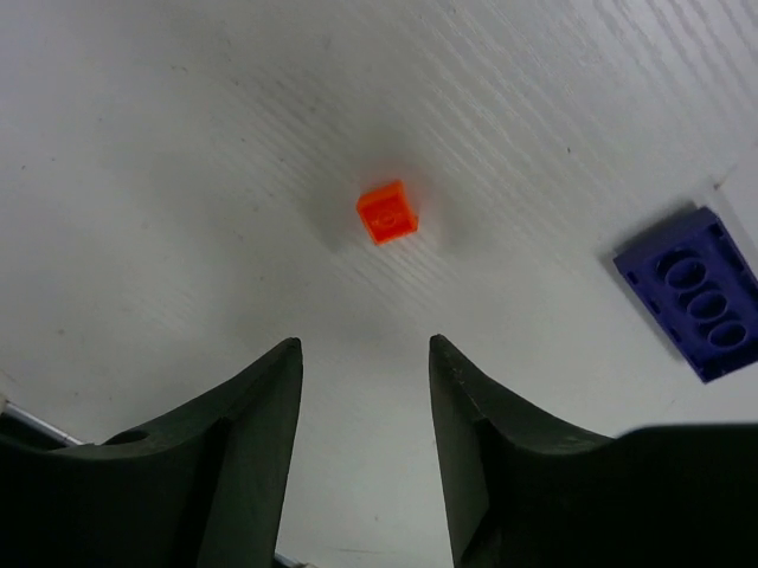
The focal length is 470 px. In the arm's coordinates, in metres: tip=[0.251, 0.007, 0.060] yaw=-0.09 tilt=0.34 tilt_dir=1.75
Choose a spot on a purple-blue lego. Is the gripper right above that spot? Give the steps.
Purple-blue lego: pixel (702, 294)
Where the gripper would land: (377, 285)
Gap right in the picture ≈ 0.111 m
Gap up in the picture ≈ 0.010 m
Picture right, in the arm's axes = (cos(yaw), sin(yaw)) = (cos(-0.09), sin(-0.09)) = (0.996, -0.090)
Picture up, in the arm's axes = (-sin(yaw), cos(yaw)) = (0.090, 0.996)
Move = gap right · picture right + gap up · picture up = 0.111 · (0.996, -0.090) + 0.010 · (0.090, 0.996) = (0.111, 0.000) m
Goal = tip + move = (0.251, 0.007) + (0.111, 0.000) = (0.362, 0.007) m
Distance to move = √(0.111² + 0.000²) = 0.111 m
Lined up (within 0.02 m)? 0.111 ≥ 0.02, so no
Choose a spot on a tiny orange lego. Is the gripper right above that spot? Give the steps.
Tiny orange lego: pixel (387, 212)
Where the gripper would land: (377, 285)
Gap right in the picture ≈ 0.005 m
Gap up in the picture ≈ 0.034 m
Picture right, in the arm's axes = (cos(yaw), sin(yaw)) = (cos(-0.09), sin(-0.09)) = (0.996, -0.090)
Picture up, in the arm's axes = (-sin(yaw), cos(yaw)) = (0.090, 0.996)
Move = gap right · picture right + gap up · picture up = 0.005 · (0.996, -0.090) + 0.034 · (0.090, 0.996) = (0.008, 0.033) m
Goal = tip + move = (0.251, 0.007) + (0.008, 0.033) = (0.259, 0.040) m
Distance to move = √(0.008² + 0.033²) = 0.034 m
Lined up (within 0.02 m)? 0.034 ≥ 0.02, so no
